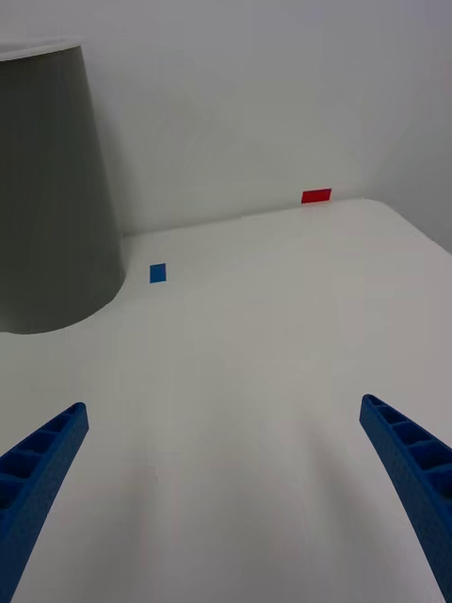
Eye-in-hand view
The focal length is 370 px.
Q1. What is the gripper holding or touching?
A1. Nothing.

Q2. camera to the gray bin at pixel (46, 187) distance pls
Measure in centimeters. Format: JSON
A2. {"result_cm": 29.6}

Q3. What's the distance between the spot at pixel (369, 122) and the spot at pixel (291, 191) (centimeters)? Format: JSON
A3. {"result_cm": 13.4}

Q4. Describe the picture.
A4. Two blue gripper fingers reach over a white surface with a large gray container at the left, a small blue piece near it, and a small red rectangle farther back on the right.

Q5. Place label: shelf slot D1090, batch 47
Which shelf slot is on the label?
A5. The shelf slot is D1090.

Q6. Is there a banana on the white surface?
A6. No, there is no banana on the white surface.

